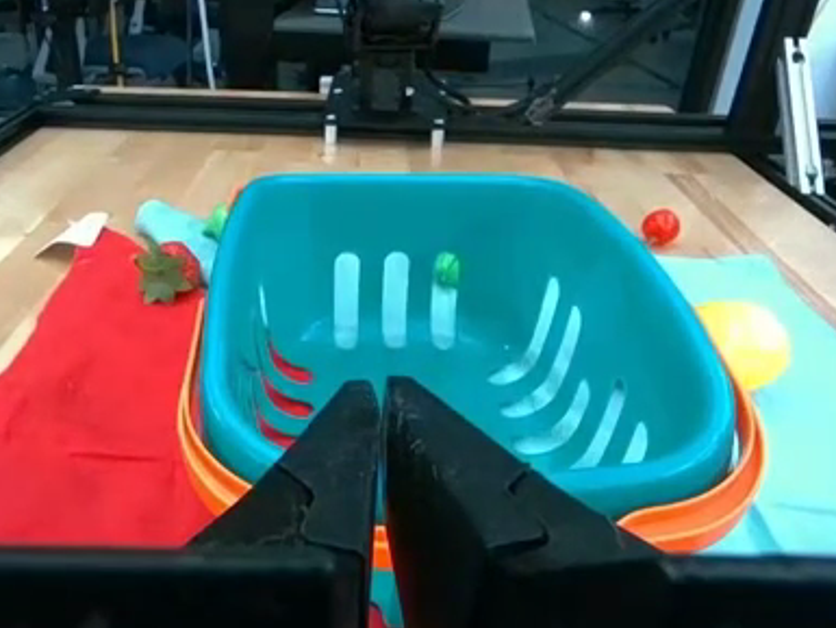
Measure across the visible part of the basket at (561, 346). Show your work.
Real size ≈ 15.7 cm
Edge pixels: (207, 311), (719, 363)
Size in the image = √((719 − 207)² + (363 − 311)²) = 515 px
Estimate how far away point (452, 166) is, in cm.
64.4
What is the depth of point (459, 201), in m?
0.358
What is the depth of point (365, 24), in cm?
67.6
